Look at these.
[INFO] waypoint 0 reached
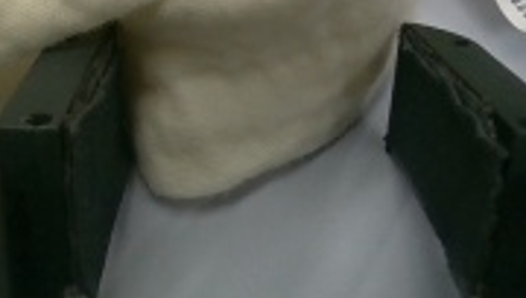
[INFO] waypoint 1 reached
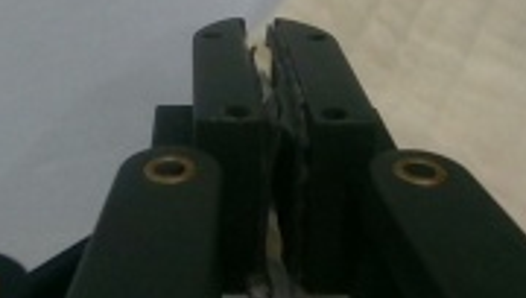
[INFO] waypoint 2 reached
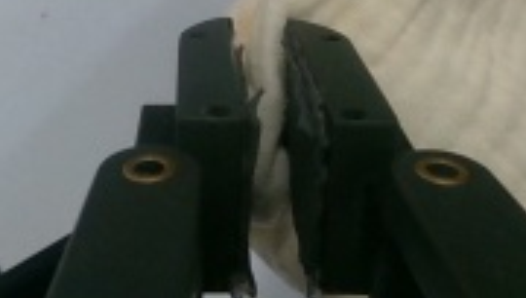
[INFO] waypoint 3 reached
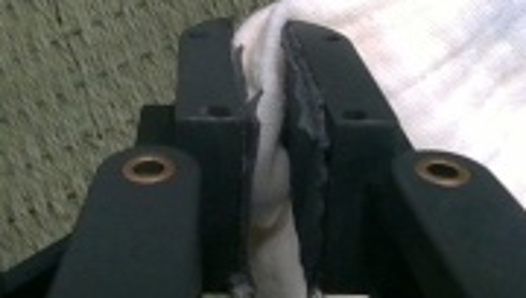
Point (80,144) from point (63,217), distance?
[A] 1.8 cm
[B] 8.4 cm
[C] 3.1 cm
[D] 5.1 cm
[C]
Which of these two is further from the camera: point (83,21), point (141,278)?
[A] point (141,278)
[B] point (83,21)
[B]
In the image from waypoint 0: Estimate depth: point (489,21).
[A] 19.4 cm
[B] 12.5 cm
[B]
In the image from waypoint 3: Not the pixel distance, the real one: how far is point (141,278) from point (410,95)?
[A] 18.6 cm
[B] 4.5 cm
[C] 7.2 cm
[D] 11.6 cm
[C]
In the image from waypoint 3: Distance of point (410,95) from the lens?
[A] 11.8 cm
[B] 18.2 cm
[A]
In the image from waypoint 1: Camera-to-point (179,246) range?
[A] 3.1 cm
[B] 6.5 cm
[B]
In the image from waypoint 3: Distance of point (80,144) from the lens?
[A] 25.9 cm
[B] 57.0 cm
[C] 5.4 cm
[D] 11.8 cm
[A]
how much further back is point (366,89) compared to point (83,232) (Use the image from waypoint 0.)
2.9 cm.
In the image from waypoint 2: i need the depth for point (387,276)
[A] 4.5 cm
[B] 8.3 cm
[B]
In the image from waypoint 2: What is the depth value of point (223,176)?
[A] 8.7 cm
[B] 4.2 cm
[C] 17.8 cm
[A]
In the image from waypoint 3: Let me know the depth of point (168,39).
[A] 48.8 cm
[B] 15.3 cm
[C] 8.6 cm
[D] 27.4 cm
[D]
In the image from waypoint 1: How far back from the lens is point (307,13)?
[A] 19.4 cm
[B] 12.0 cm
[B]
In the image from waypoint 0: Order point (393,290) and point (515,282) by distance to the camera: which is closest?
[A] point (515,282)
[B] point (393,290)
[A]
